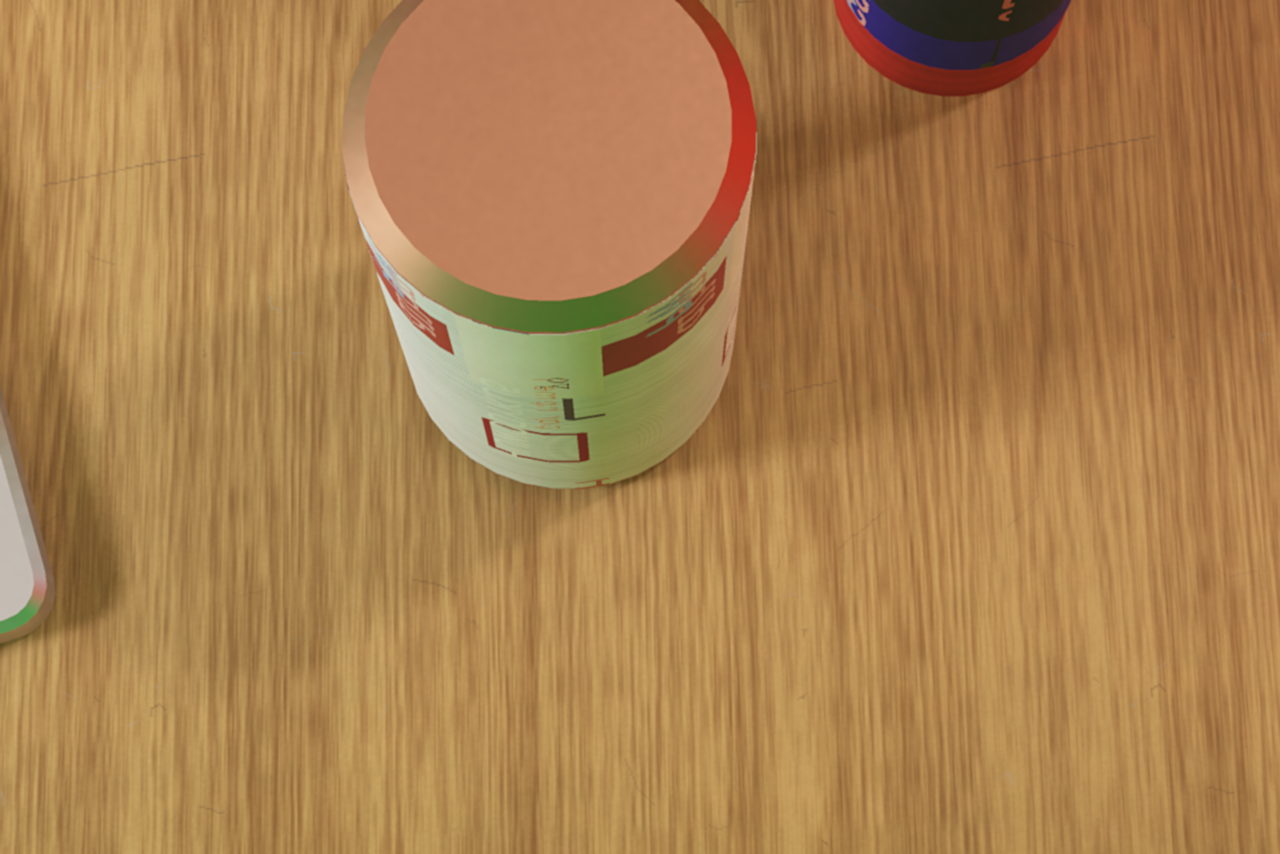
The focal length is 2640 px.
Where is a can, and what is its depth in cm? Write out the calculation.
Pixel: (556, 222)
Edges: (367, 244), (745, 244)
Apparent size = 745 - 367 = 378 px
Real size: about 6.3 cm
Distance = focal length * real size / apparent size = 2640 * 6.3 / 378 = 44.0 cm
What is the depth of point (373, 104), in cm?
41.8
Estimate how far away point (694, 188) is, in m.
0.414
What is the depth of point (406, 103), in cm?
41.8
